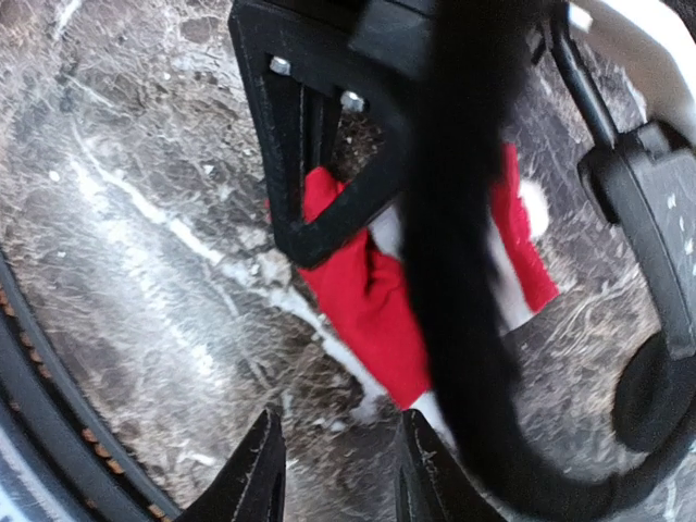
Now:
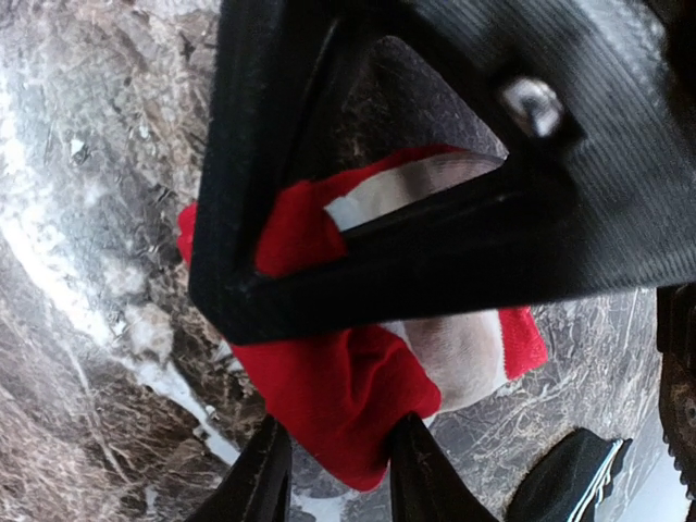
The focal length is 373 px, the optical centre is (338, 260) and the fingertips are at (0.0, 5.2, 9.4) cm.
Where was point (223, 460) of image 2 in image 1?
[337, 360]
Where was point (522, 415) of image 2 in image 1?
[589, 313]
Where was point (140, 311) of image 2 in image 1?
[267, 255]
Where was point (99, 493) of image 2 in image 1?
[247, 403]
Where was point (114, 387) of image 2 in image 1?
[254, 311]
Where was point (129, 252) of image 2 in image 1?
[254, 221]
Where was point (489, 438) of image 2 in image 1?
[561, 335]
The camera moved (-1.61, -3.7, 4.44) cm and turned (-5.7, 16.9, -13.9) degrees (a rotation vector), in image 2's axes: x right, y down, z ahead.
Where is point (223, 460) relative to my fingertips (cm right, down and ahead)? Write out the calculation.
Same point in image 1: (337, 360)
Lens distortion: too large to triangulate
Depth by eye ≈ 8.9 cm
Right of the camera ≈ -3.2 cm
Down from the camera ≈ 5.5 cm
From the fingertips = (right, down, depth) - fingertips = (-3.2, 5.5, 8.9) - (0.0, 5.2, 9.4) = (-3.2, 0.3, -0.5) cm
Between the fingers? maybe
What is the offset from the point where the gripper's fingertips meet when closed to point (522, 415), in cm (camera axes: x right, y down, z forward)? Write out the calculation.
Same point in image 1: (589, 313)
Lens distortion: significant, but it mostly cancels in the depth
Without the rotation = (589, 313) rotated by (5.7, -16.9, 13.9) degrees = (439, 310)
Parallax in y = 310 - 415 = -105 px
Pixels from centre = 310 - 260 = 50 px
Depth = (focal length * move down - pixels from centre * move ahead) / parallax = (373 * (-3.7) - 50 * 4.44) / (-105) = (-1380.1 - 222) / (-105) = -1602.1 / (-105) = 15.3 cm
Right of the camera ≈ 8.9 cm
Down from the camera ≈ 7.4 cm
From the fingertips = (right, down, depth) - fingertips = (8.9, 7.4, 15.3) - (0.0, 5.2, 9.4) = (8.9, 2.2, 5.9) cm
Between the fingers? no
